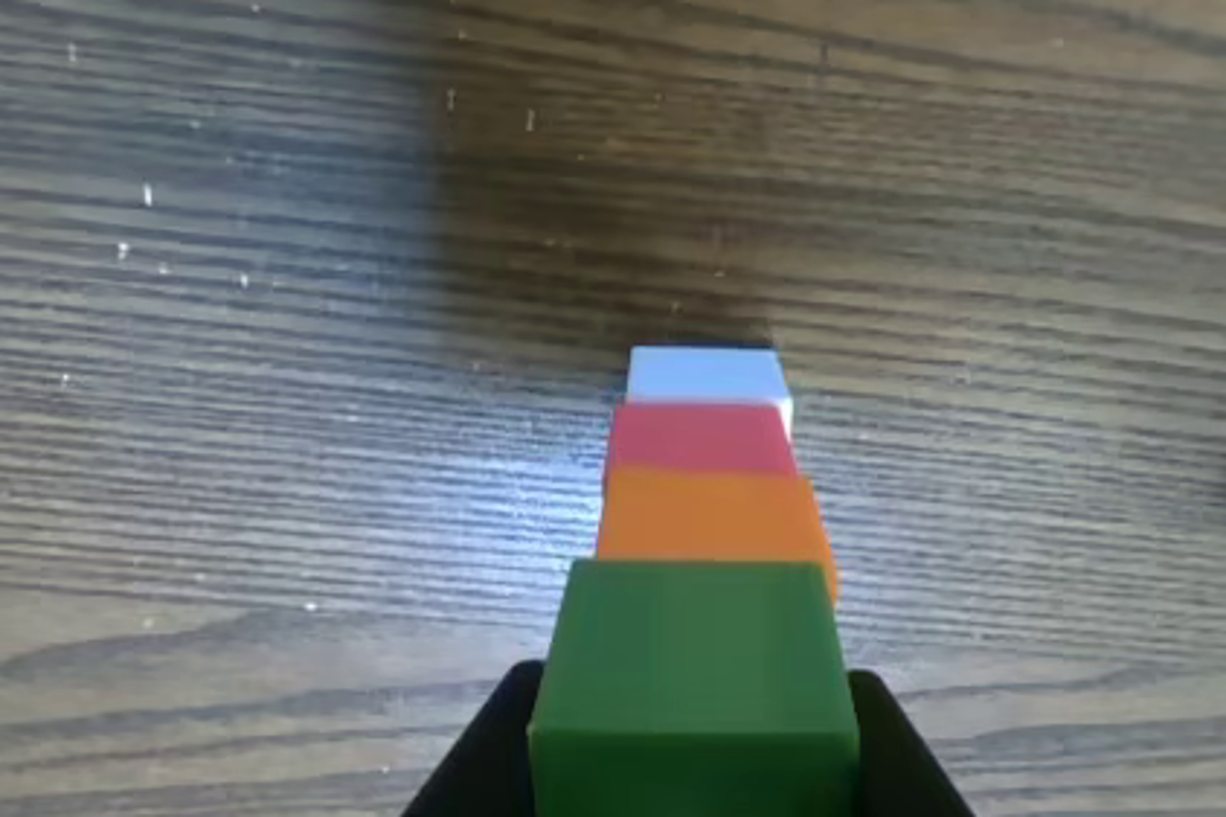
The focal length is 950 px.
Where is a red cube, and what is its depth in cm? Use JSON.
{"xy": [701, 437], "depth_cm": 13.1}
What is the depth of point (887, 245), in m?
0.165
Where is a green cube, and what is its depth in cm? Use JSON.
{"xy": [692, 728], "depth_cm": 7.6}
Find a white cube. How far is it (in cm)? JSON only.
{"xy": [707, 373], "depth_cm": 15.8}
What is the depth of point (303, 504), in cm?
17.9
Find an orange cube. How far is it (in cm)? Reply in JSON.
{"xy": [716, 527], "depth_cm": 10.9}
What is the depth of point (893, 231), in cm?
16.4
